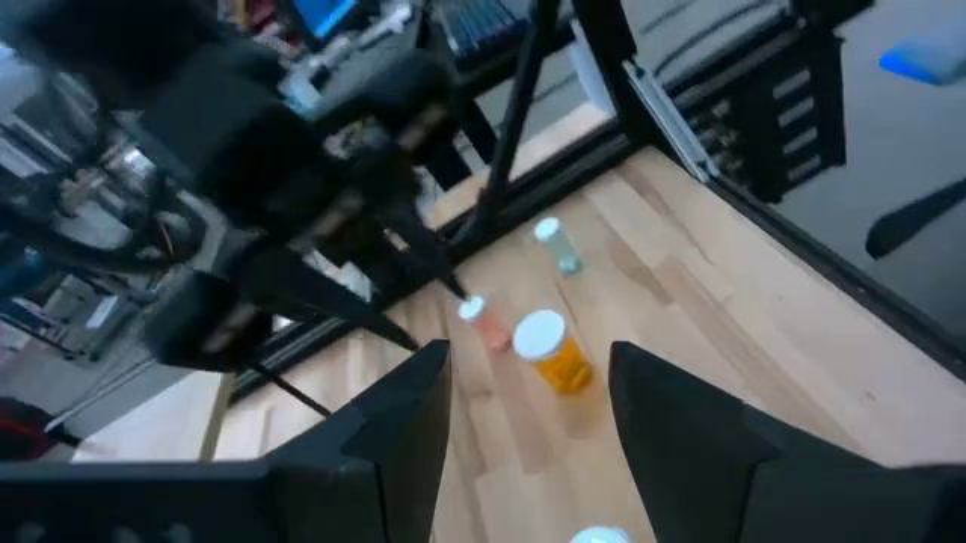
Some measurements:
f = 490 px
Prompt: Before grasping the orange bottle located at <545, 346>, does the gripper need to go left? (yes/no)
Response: no

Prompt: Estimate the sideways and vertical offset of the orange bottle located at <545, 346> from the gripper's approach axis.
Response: right: 33 millimeters; down: 122 millimeters

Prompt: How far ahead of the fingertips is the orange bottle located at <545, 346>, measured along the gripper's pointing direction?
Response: 236 millimeters

